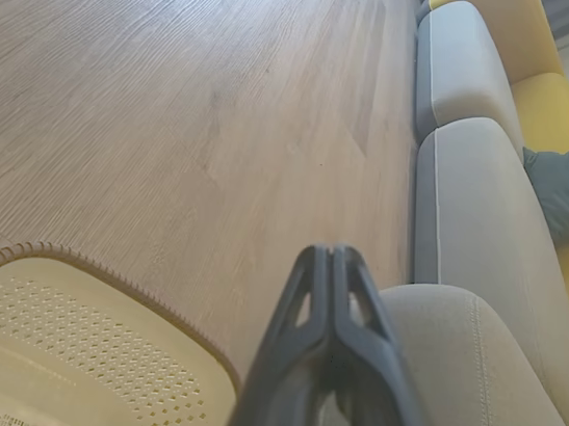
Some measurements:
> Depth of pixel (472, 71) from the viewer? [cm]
Depth: 193.7 centimeters.
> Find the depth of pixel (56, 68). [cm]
Approximately 66.0 centimeters.
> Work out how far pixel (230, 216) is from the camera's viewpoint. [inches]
Roughly 33.3 inches.
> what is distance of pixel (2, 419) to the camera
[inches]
It's about 18.8 inches away.
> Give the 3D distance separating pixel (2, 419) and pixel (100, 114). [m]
I'd say 0.375 meters.
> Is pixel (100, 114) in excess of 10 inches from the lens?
yes
